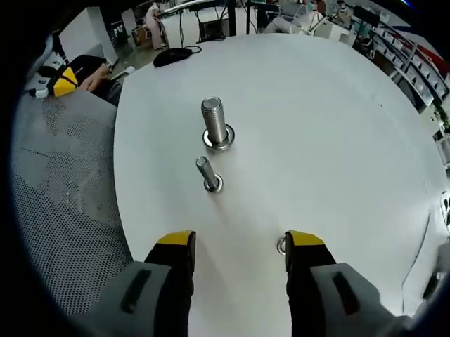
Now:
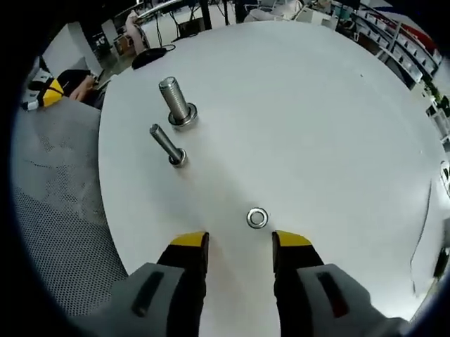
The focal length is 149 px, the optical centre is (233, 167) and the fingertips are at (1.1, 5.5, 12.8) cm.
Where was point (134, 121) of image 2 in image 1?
[154, 123]
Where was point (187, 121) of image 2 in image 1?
[224, 146]
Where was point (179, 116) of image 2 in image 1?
[216, 140]
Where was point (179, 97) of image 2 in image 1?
[221, 121]
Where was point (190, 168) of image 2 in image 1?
[224, 196]
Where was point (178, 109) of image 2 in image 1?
[218, 133]
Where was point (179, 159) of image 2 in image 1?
[215, 187]
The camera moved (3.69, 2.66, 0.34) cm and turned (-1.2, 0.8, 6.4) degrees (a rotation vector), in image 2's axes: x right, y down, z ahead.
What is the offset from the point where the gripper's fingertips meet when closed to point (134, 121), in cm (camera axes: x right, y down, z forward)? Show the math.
In image 1: (154, 123)
Lens distortion: too large to triangulate
Depth ≈ 19.6 cm
Right of the camera ≈ -16.3 cm
Down from the camera ≈ -7.6 cm
Offset = (right, down, depth) - fingertips = (-16.3, -7.6, 19.6) - (1.1, 5.5, 12.8) = (-17.4, -13.1, 6.8) cm
Between the fingers? no
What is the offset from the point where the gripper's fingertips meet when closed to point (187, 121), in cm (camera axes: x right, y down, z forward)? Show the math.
In image 1: (224, 146)
Lens distortion: too large to triangulate
Depth ≈ 15.9 cm
Right of the camera ≈ -5.3 cm
Down from the camera ≈ -5.3 cm
Offset = (right, down, depth) - fingertips = (-5.3, -5.3, 15.9) - (1.1, 5.5, 12.8) = (-6.4, -10.8, 3.1) cm
Between the fingers? no
